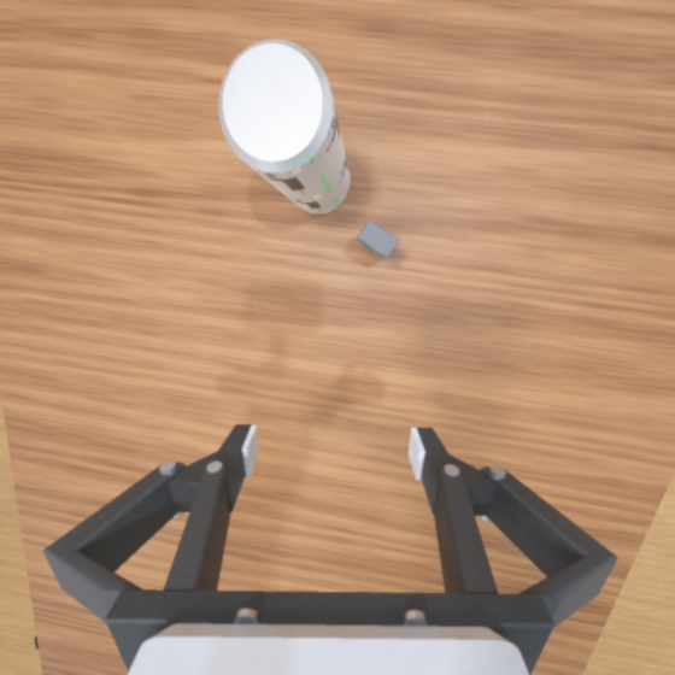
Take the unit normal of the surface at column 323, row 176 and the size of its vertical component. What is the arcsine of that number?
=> About 0 degrees.
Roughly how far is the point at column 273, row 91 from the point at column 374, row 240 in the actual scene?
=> About 0.100 metres.
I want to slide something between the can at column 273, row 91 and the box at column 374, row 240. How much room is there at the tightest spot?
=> About 0.032 metres.
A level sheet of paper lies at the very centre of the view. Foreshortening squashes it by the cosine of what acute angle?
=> About 15 degrees.
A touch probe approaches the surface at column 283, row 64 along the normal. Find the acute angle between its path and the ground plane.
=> About 90 degrees.
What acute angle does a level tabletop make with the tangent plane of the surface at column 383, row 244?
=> About 0 degrees.
